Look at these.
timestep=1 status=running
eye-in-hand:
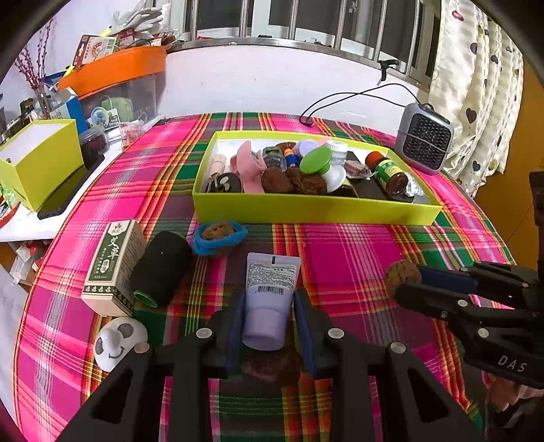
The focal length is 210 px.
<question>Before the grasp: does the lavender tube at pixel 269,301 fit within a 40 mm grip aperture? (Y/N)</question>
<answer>Y</answer>
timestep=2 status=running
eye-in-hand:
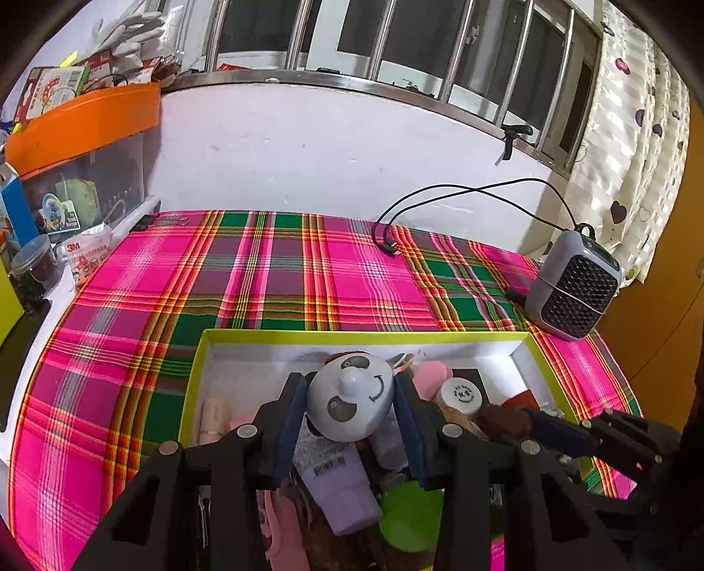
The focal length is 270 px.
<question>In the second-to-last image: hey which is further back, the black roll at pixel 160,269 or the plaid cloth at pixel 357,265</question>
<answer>The plaid cloth</answer>
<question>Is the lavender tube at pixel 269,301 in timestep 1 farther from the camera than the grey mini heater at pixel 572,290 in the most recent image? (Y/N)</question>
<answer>N</answer>
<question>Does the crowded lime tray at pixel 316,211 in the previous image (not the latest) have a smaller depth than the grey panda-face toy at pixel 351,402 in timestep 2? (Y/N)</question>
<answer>N</answer>
